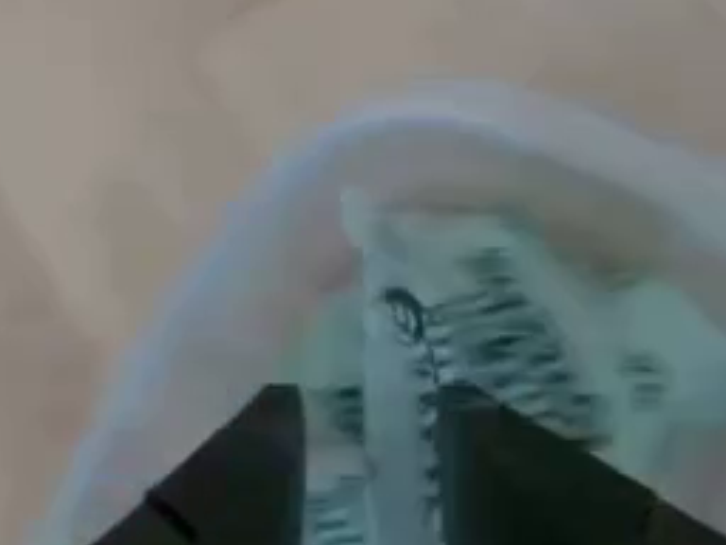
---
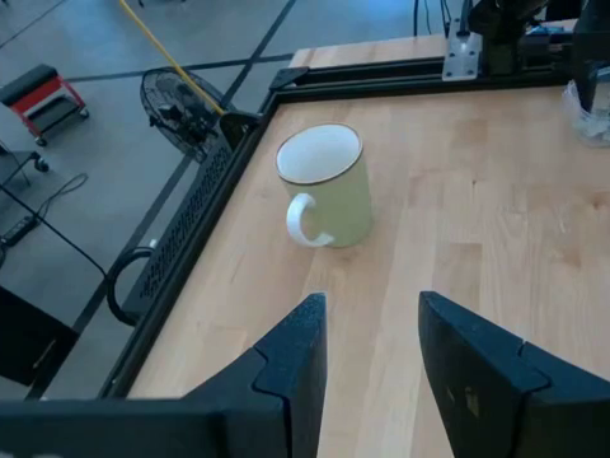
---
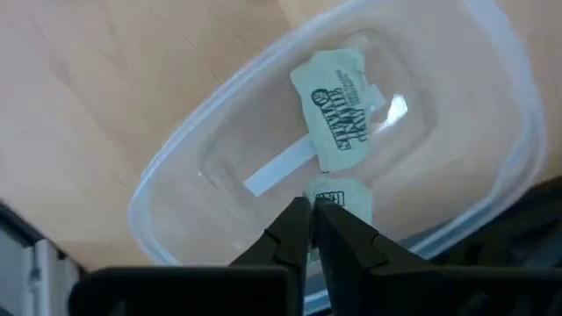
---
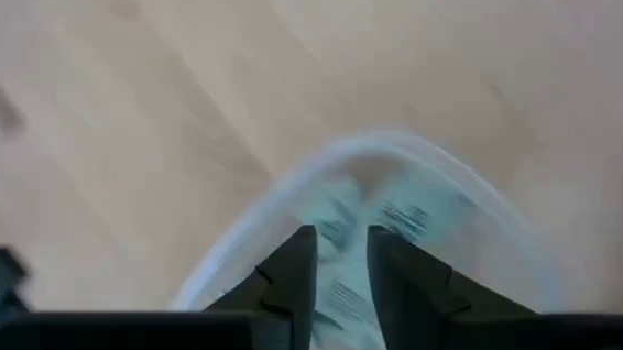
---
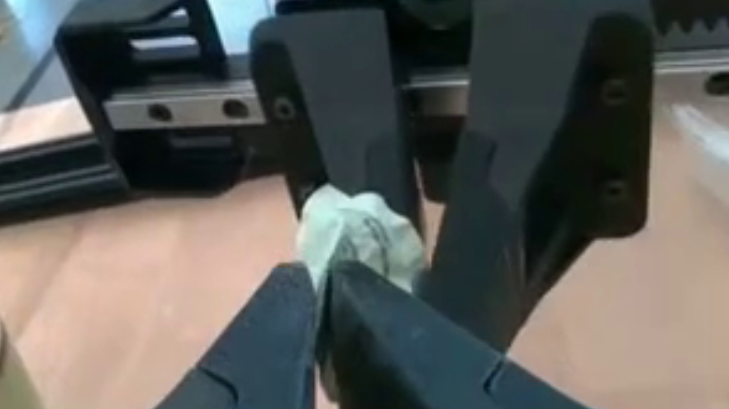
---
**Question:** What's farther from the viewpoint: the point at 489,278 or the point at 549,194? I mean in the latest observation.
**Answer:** The point at 549,194

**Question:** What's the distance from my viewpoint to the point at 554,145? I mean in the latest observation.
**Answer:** 14.3 centimeters

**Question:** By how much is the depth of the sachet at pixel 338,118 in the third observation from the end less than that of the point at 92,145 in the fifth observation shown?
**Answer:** 40.3 centimeters

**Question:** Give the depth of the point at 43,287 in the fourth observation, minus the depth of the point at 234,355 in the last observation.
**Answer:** 14.0 centimeters

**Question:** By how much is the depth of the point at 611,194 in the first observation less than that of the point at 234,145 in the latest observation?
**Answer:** 6.3 centimeters

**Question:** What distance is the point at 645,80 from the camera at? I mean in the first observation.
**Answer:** 14.4 centimeters

